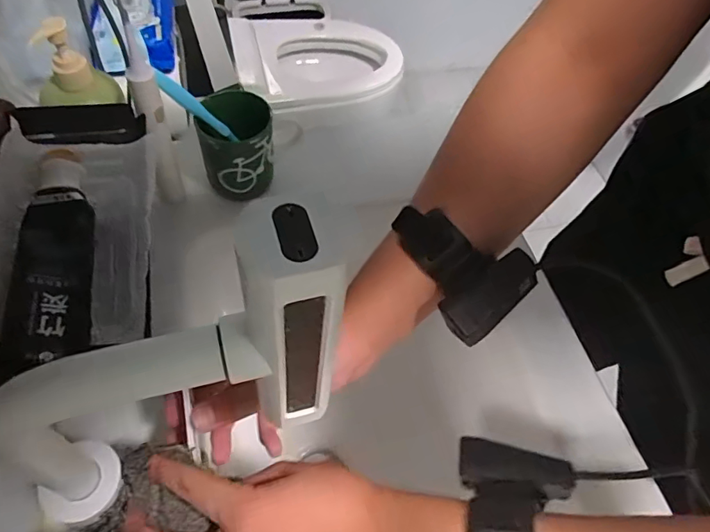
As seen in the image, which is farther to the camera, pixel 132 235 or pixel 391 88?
pixel 391 88

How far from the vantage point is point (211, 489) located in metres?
0.300

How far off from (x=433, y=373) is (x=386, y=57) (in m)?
1.077

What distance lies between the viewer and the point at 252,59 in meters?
1.461

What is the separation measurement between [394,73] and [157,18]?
0.743m

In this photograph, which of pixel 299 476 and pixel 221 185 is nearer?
pixel 299 476

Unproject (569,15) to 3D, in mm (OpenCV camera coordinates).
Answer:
(131, -155, 301)

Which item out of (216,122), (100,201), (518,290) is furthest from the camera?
(216,122)

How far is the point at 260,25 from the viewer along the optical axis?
139.6cm

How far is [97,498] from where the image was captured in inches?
11.64

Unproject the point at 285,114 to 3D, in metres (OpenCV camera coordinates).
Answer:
(-0.178, -0.386, 1.217)

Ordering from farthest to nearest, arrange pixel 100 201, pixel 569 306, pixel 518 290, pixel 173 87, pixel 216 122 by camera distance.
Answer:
1. pixel 569 306
2. pixel 216 122
3. pixel 173 87
4. pixel 100 201
5. pixel 518 290

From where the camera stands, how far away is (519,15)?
5.717 feet

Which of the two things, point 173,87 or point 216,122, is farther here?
point 216,122

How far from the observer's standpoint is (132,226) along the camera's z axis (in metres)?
0.371

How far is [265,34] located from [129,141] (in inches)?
45.00

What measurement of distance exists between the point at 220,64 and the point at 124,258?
148.1cm

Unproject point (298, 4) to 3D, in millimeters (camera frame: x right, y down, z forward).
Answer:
(-192, -882, 1600)

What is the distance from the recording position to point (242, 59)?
4.754 ft

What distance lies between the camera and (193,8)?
1.428 metres

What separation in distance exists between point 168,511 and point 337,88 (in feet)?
3.811

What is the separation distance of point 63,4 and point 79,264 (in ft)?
1.700

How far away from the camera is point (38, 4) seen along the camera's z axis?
627 millimetres
